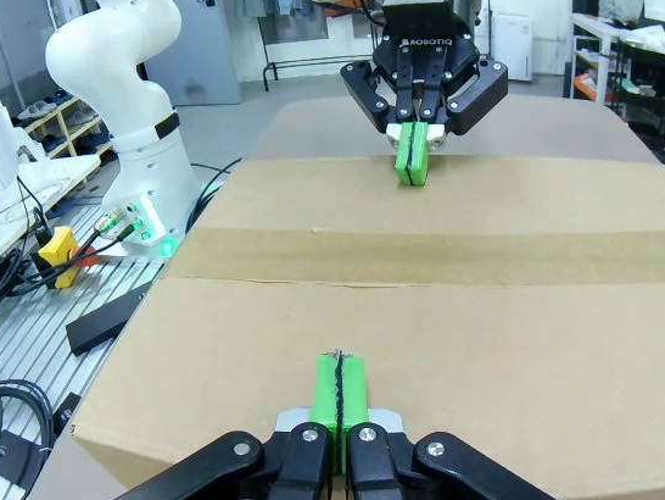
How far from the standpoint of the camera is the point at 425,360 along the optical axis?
162 millimetres

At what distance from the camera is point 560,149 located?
529 millimetres

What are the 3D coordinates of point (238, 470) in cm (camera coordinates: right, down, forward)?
(-2.1, 4.9, 8.9)

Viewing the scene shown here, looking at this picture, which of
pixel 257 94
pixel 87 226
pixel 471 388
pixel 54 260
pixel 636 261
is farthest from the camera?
pixel 257 94

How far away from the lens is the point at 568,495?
0.356 ft

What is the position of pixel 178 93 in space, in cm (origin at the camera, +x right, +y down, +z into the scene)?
(-144.8, -149.2, 384.1)

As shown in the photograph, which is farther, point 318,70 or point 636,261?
point 318,70

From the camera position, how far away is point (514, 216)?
23.0cm

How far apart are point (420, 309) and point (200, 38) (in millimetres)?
3910

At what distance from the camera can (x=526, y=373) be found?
0.149 metres

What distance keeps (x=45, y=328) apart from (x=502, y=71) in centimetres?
68.1

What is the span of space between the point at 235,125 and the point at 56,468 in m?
3.264

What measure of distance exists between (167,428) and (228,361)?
3.8cm

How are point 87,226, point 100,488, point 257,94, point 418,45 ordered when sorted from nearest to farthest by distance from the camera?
1. point 100,488
2. point 418,45
3. point 87,226
4. point 257,94

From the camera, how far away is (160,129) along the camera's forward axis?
2.039 ft

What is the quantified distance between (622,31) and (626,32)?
61 mm

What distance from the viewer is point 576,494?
10.8 cm

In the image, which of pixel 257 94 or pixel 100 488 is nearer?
pixel 100 488

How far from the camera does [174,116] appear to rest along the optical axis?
2.101ft

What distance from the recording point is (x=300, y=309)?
19.3cm

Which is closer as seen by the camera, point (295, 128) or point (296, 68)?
point (295, 128)

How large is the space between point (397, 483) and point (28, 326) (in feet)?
2.330

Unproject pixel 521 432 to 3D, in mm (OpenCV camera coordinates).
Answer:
(64, 61, 131)
